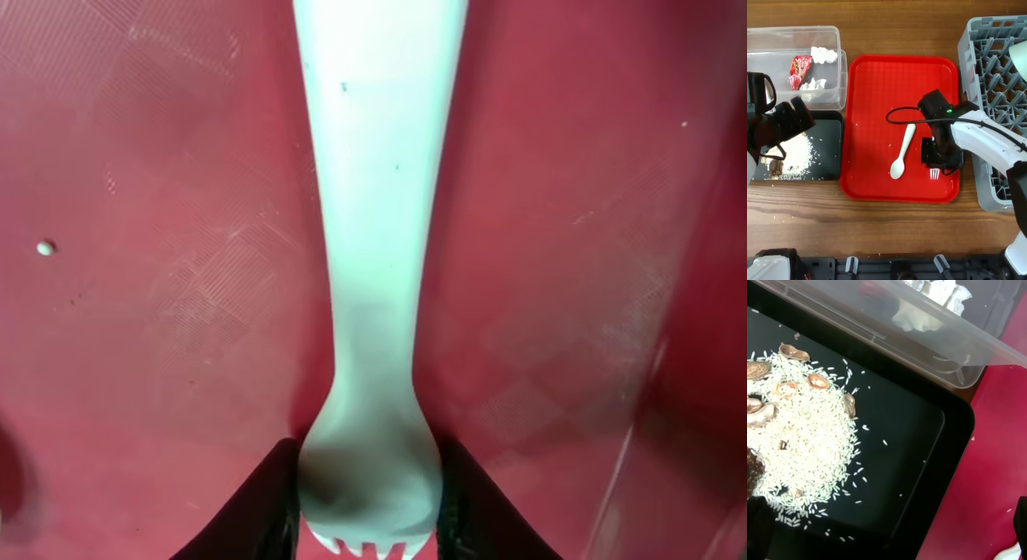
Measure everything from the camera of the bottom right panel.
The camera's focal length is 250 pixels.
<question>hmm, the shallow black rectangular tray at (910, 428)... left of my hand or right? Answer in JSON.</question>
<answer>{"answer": "right"}</answer>
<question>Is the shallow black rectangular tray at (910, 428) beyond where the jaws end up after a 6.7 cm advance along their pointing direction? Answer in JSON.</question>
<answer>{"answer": true}</answer>
